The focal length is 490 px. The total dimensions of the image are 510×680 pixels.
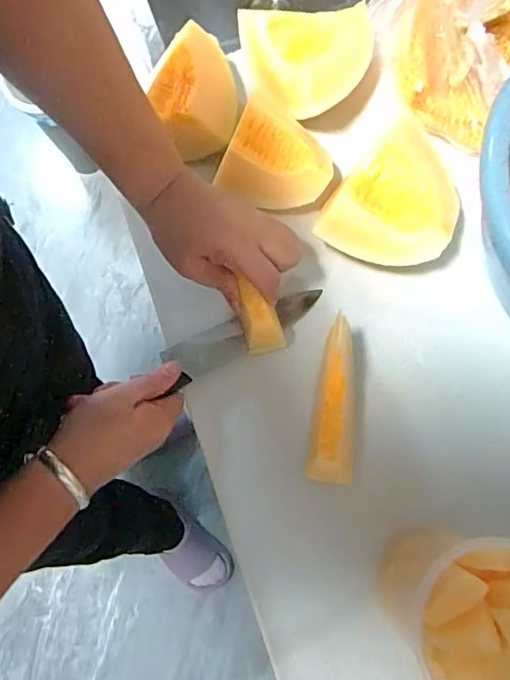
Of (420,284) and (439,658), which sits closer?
(439,658)

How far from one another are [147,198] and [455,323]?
0.960ft

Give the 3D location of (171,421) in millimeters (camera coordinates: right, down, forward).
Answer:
(-69, 68, 406)

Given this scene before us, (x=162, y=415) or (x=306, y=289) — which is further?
(x=306, y=289)

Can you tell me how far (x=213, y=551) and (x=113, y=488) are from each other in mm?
268

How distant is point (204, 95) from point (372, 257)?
22.6 centimetres

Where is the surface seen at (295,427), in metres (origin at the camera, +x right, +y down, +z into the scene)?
(0.037, 0.081, 0.449)

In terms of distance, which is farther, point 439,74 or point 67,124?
point 439,74

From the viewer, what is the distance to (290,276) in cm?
46.8

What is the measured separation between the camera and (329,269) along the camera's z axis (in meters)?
0.471

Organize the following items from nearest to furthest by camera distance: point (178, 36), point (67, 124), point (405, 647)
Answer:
1. point (67, 124)
2. point (405, 647)
3. point (178, 36)

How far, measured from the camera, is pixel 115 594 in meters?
1.176

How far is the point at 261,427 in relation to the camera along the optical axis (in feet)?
1.472

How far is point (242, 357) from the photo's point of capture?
458 millimetres

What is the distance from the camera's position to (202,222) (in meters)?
0.387

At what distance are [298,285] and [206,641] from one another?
3.292 ft

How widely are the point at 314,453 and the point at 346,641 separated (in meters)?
0.162

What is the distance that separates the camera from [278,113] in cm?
49.3

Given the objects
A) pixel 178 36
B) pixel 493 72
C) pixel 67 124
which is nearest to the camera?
pixel 67 124

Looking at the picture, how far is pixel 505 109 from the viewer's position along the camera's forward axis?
379 mm

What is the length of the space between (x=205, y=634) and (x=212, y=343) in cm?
95.8

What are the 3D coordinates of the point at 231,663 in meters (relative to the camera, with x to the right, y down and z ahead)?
(-0.054, 0.734, 1.107)

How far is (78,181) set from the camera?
4.736 feet
